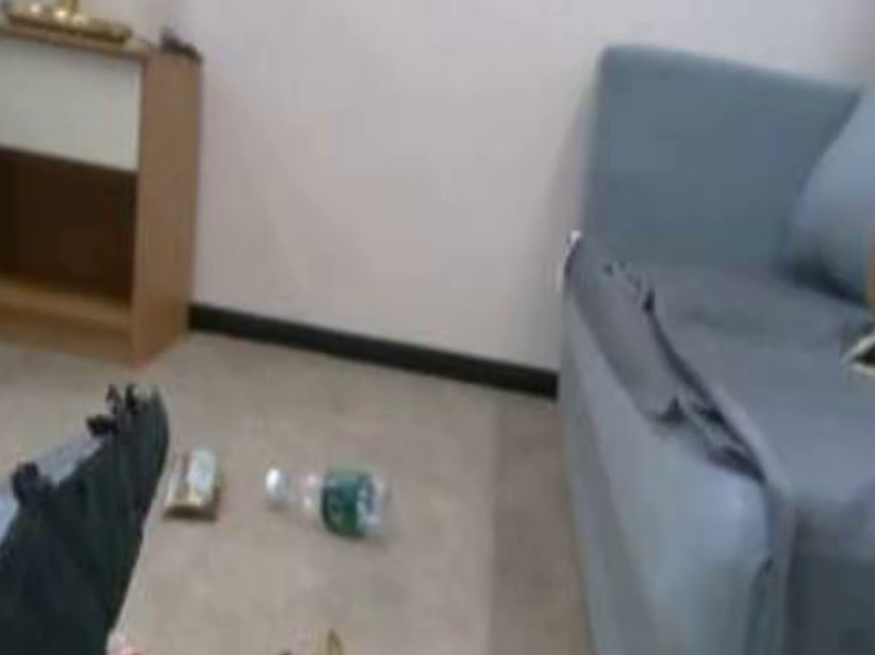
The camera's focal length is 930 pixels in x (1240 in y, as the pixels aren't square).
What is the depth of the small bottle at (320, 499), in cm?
132.2
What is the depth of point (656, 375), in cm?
77.4
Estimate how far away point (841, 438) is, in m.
0.624
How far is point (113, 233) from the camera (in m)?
1.953
